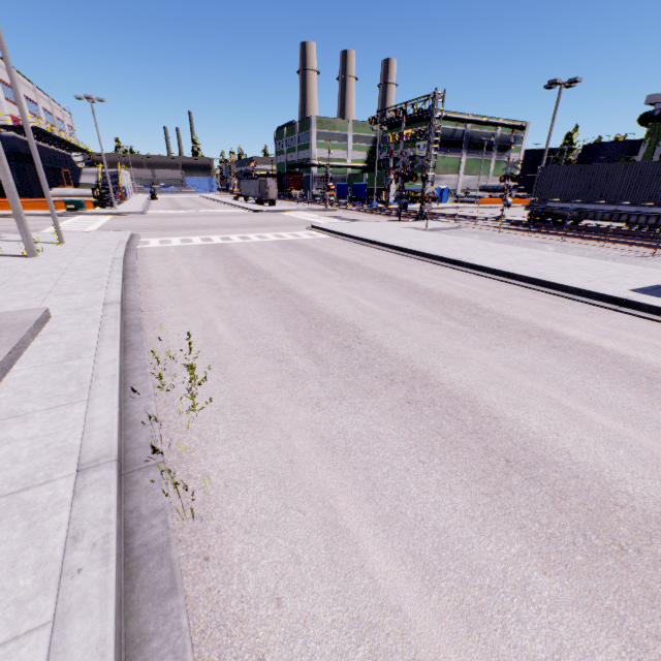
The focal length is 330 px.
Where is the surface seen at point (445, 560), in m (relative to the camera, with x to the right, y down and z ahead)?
(0.96, 1.92, 2.76)

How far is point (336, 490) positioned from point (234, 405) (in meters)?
1.99

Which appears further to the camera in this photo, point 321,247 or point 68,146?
point 68,146

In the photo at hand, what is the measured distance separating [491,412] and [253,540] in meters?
3.44

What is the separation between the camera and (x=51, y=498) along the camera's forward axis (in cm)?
295

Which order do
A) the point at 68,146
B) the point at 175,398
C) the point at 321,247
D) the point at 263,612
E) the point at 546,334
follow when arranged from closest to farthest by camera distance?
the point at 263,612, the point at 175,398, the point at 546,334, the point at 321,247, the point at 68,146

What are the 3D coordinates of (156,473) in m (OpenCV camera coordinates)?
(-1.82, 1.50, 3.46)

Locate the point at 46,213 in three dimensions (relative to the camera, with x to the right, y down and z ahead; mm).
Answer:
(-25480, -10535, 29703)

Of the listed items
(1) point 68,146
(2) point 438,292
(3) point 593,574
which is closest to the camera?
(3) point 593,574

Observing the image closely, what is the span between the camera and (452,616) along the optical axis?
240 centimetres

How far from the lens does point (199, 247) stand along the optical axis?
640 inches

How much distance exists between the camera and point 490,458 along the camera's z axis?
12.5ft

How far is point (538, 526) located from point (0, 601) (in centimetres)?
422

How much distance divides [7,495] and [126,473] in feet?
2.99

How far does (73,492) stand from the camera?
9.85 ft

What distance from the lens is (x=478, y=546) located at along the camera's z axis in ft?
9.42

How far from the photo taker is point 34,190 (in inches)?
1548

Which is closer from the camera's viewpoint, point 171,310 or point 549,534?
point 549,534

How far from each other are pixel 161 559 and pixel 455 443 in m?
3.23

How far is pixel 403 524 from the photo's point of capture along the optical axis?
305 cm

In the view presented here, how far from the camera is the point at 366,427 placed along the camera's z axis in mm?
4281

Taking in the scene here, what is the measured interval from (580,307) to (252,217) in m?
28.9

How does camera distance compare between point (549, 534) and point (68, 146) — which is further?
point (68, 146)
